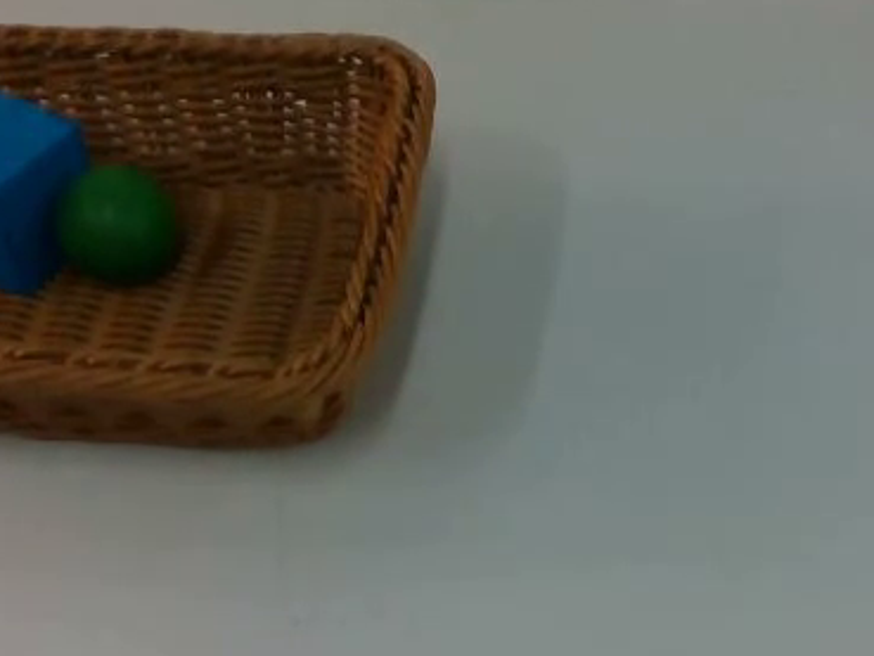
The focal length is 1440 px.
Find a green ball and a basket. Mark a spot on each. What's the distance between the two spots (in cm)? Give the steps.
Green ball: pixel (114, 219), depth ≈ 54.6 cm
Basket: pixel (287, 140), depth ≈ 59.8 cm
Gap across the image ≈ 7.0 cm
Depth gap = 59.8 - 54.6 = 5.2 cm
Distance = √(gap across the image² + depth gap²) = √(7.0² + 5.2²) = 8.7 cm
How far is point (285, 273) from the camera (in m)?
0.573
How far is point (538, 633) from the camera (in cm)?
47.2
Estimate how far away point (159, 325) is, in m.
0.556
